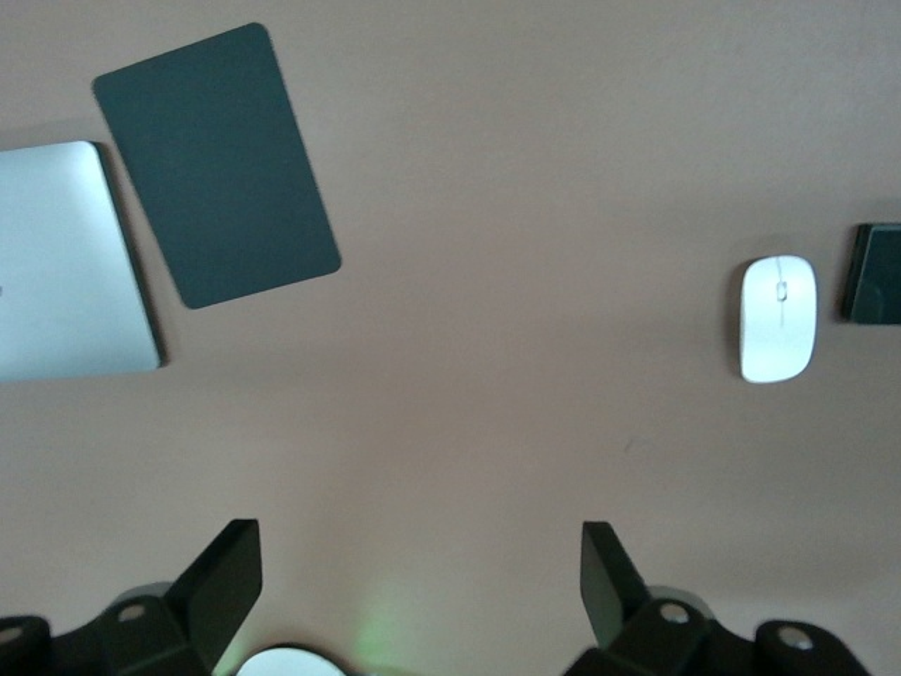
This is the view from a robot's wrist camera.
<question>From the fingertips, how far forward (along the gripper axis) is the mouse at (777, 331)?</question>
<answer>29.7 cm</answer>
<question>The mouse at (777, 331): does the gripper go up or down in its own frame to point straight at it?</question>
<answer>up</answer>
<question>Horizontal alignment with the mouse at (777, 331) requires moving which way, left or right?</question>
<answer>right</answer>
